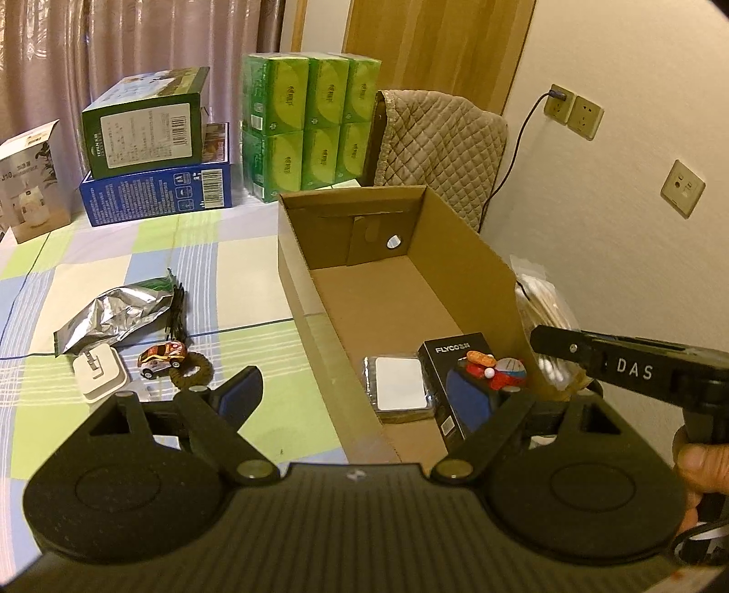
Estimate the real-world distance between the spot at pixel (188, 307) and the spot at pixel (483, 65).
0.87 metres
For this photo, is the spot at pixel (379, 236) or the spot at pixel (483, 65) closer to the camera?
the spot at pixel (379, 236)
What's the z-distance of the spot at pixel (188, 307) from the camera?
0.41 metres
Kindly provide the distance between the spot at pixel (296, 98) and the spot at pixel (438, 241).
0.33 metres
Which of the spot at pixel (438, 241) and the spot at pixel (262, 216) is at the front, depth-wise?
the spot at pixel (438, 241)
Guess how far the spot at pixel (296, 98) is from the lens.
0.50 metres
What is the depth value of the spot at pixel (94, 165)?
0.41 metres
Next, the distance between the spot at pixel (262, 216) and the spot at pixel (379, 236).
0.21 metres
